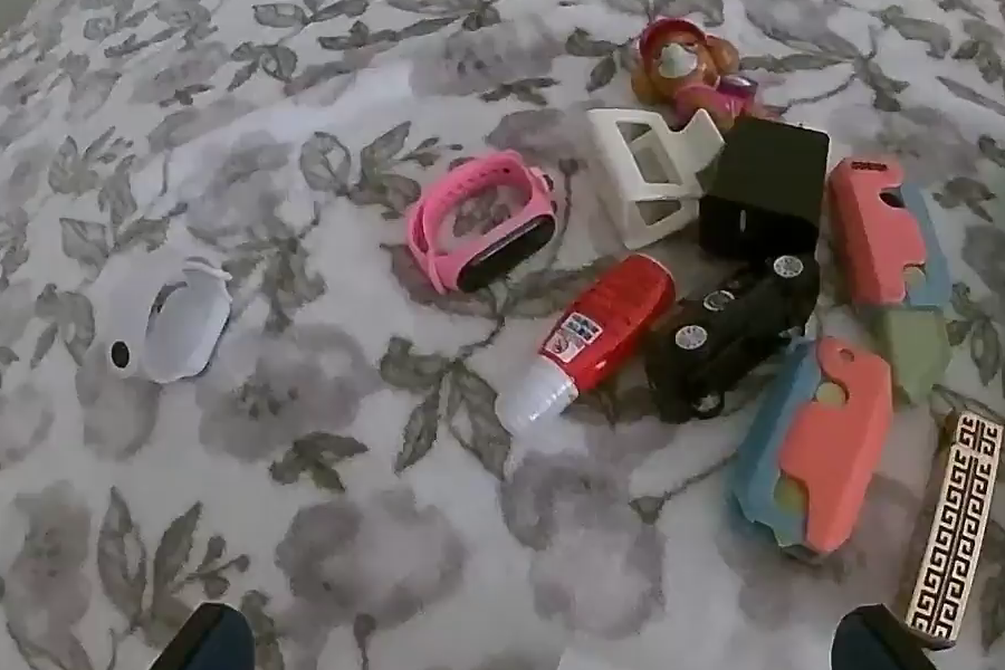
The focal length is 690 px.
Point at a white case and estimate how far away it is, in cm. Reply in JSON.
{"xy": [174, 318], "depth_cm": 25.9}
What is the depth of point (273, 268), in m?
0.272
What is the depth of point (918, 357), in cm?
21.4
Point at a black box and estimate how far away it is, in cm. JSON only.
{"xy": [766, 184], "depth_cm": 21.8}
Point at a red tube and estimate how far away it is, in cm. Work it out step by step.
Position in the image: (599, 341)
Endpoints: (517, 429), (658, 261)
Size in pixels = √((658 − 517)² + (429 − 261)²) = 219 px
Physical size ≈ 7.5 cm
Depth = focal length × physical size / size in pixels = 690 × 7.5 / 219 = 23.6 cm
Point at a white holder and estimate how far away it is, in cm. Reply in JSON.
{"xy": [643, 173], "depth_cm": 24.1}
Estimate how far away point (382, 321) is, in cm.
25.5
